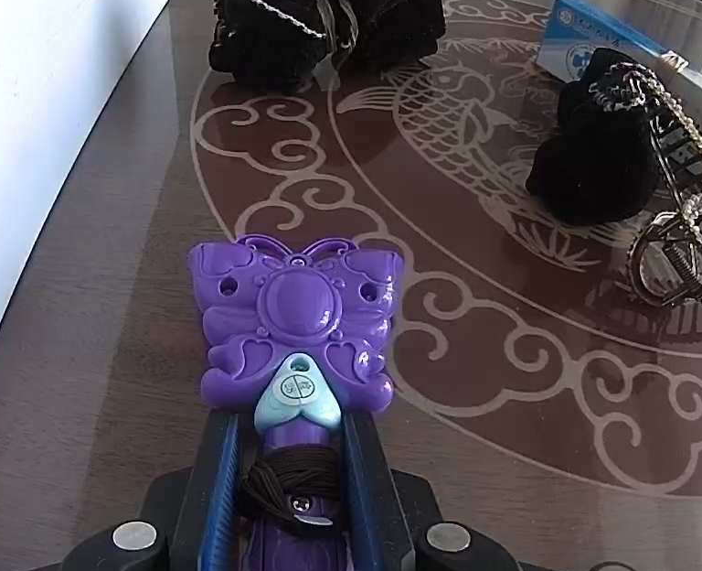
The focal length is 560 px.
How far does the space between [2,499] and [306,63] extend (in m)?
0.191

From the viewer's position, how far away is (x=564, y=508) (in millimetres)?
132

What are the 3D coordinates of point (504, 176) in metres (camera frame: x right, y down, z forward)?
(0.061, -0.043, 0.214)

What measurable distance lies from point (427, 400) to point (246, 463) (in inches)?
2.26

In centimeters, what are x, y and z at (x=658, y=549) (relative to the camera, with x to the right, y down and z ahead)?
(8.7, 7.1, 12.6)

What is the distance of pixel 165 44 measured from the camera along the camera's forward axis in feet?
0.836

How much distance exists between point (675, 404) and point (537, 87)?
0.589 ft

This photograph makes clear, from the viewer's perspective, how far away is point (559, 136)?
0.191 metres

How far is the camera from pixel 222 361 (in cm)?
12.0

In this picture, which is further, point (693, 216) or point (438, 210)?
point (438, 210)

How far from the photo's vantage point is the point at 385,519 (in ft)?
0.272

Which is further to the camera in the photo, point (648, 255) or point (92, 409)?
point (648, 255)

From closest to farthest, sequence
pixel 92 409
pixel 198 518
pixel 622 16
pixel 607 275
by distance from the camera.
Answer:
pixel 198 518, pixel 92 409, pixel 607 275, pixel 622 16

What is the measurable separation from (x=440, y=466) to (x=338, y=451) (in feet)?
0.130

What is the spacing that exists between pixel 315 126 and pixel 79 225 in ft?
0.330

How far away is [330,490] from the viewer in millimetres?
101

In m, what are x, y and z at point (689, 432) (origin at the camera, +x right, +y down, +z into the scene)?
(0.108, 0.045, 0.150)

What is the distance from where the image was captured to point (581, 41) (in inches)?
9.85

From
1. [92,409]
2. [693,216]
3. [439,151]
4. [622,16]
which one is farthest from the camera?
[622,16]

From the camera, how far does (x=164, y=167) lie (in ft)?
0.634

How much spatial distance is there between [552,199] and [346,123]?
87mm

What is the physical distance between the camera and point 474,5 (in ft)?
1.108

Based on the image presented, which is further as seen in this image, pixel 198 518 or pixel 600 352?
pixel 600 352
